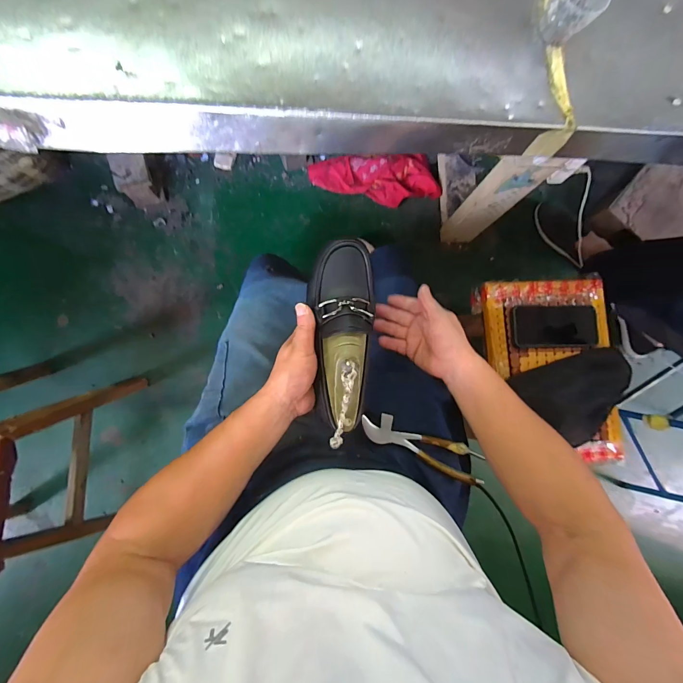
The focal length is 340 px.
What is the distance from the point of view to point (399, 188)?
3.560 ft

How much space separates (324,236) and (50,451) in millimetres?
1035

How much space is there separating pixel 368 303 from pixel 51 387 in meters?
1.230

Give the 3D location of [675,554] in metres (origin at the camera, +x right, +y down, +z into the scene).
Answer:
(1.123, 0.717, 1.156)

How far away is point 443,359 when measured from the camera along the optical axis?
45.2cm

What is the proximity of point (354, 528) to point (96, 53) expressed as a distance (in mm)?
587

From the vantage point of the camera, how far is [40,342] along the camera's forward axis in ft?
3.294

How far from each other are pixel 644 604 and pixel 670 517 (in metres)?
1.286

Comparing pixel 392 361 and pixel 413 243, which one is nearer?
pixel 392 361

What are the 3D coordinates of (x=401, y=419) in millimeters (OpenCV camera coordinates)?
(92, 119, 525)

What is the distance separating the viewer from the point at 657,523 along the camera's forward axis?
1170 mm

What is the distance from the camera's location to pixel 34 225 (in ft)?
3.429

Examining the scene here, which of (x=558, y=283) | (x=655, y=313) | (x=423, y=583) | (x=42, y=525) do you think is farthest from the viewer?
(x=42, y=525)

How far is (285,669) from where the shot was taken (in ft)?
0.691

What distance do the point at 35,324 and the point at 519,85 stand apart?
1297mm

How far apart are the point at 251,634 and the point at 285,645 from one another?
0.023 metres

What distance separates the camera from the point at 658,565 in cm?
117.8

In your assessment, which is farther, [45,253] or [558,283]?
[45,253]

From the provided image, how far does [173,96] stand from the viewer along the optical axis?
1.283 feet

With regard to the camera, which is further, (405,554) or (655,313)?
(655,313)

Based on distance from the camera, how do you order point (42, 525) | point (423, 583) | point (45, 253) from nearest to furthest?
point (423, 583), point (42, 525), point (45, 253)

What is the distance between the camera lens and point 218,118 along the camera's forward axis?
398 millimetres

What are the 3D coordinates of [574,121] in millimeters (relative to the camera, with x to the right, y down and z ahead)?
(286, -270, 421)
